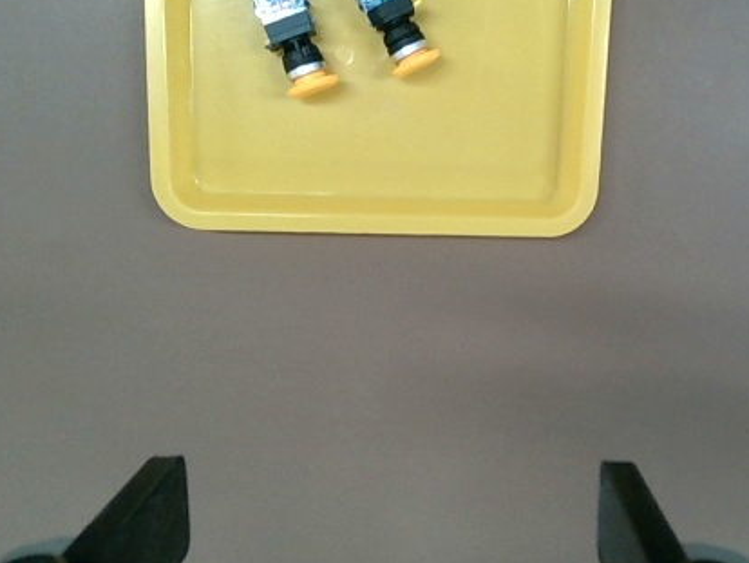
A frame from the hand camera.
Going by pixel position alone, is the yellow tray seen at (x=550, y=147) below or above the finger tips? Above
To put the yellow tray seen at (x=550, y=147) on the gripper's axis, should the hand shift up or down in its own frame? Up
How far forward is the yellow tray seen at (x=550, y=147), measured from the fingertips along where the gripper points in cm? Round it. 40 centimetres
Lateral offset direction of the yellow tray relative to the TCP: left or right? Right
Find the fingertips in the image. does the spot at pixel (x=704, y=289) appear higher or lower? Higher
